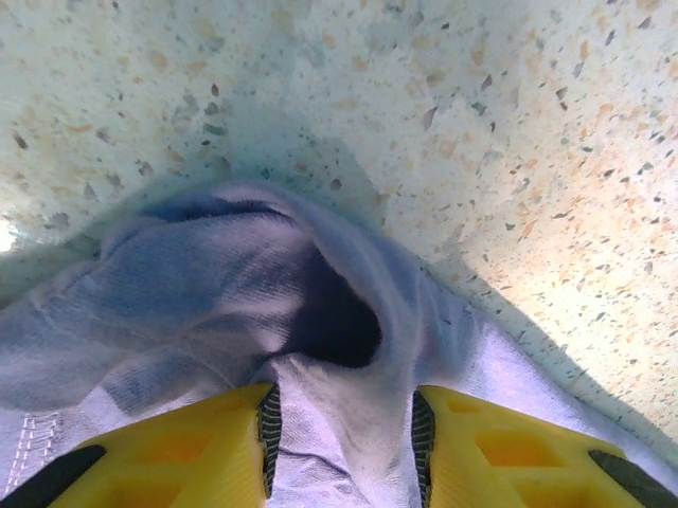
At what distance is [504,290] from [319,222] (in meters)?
0.060

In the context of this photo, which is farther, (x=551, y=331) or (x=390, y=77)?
(x=551, y=331)

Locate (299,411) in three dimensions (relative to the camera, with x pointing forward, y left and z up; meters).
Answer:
(0.102, 0.010, -0.039)

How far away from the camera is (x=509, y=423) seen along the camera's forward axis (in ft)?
0.230

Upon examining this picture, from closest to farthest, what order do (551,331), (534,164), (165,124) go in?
(165,124)
(534,164)
(551,331)

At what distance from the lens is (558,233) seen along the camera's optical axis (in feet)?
0.331

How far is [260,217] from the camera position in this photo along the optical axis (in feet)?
0.236

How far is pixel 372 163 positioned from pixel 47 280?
0.062 meters

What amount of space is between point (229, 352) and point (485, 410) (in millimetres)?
52

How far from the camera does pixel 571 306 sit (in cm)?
11.7

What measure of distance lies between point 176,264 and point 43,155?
26 millimetres

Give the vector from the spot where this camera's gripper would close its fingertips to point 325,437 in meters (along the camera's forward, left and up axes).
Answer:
(0.017, 0.005, -0.015)

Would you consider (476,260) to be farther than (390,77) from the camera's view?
Yes

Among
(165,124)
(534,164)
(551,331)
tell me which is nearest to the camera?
(165,124)

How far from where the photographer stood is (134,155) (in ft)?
0.217

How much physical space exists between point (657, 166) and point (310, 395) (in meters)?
0.100

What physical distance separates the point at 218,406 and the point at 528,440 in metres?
0.054

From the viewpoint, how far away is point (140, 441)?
0.212ft

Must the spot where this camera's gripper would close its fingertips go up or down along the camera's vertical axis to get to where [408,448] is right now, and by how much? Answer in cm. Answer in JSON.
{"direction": "down", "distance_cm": 2.4}

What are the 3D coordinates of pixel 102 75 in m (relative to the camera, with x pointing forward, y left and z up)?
(0.060, 0.035, 0.026)

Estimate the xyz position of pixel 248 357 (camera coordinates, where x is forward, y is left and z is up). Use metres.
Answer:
(0.088, 0.019, -0.022)

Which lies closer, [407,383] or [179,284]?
[179,284]

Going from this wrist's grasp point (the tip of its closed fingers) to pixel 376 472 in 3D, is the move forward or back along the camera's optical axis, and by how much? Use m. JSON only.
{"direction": "forward", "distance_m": 0.024}

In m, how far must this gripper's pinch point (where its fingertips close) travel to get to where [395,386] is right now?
0.013

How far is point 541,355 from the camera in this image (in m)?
0.126

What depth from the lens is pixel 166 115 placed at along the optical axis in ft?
0.212

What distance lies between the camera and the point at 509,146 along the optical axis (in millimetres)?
84
